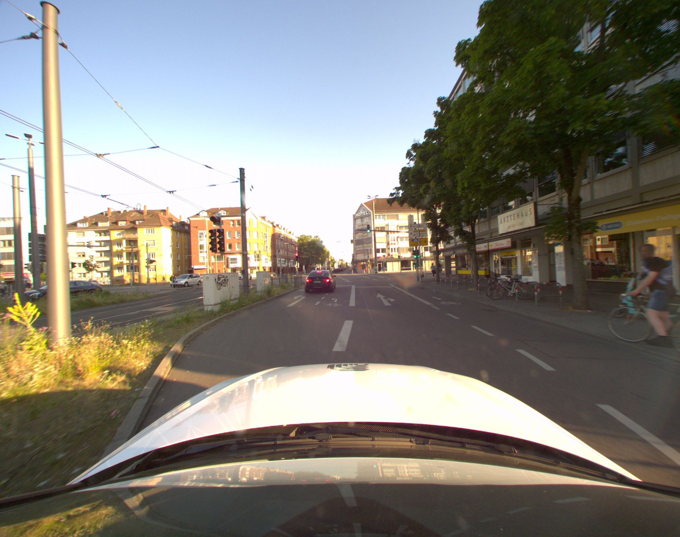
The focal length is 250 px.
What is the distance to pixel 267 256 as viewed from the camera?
7812cm

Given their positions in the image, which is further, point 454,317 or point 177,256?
point 177,256

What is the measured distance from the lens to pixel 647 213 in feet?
27.2

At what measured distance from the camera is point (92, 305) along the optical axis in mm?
13167

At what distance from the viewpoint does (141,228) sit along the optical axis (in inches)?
2628

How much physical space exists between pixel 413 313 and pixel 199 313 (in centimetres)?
743

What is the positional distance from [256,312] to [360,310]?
3904 millimetres

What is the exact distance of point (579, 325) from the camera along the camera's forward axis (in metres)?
6.36

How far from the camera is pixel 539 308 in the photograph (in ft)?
28.2

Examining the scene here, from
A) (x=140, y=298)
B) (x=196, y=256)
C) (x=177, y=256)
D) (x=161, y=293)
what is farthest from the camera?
(x=177, y=256)

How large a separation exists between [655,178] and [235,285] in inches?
650

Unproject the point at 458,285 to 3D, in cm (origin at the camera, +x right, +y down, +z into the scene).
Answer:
(809, 127, 1808)

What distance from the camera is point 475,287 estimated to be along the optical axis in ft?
48.2

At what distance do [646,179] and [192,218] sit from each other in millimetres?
78562

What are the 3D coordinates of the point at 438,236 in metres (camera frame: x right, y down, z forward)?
(8.21, -2.67, 22.30)

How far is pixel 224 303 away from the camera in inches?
375

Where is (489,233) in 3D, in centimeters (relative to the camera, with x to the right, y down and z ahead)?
(1199, -276, 2107)

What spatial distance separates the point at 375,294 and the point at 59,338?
12.8 meters

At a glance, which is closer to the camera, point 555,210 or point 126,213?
point 555,210

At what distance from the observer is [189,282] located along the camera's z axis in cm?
3224

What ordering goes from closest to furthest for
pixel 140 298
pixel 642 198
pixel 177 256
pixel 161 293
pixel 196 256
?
1. pixel 642 198
2. pixel 140 298
3. pixel 161 293
4. pixel 196 256
5. pixel 177 256

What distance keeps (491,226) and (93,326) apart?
2358 cm
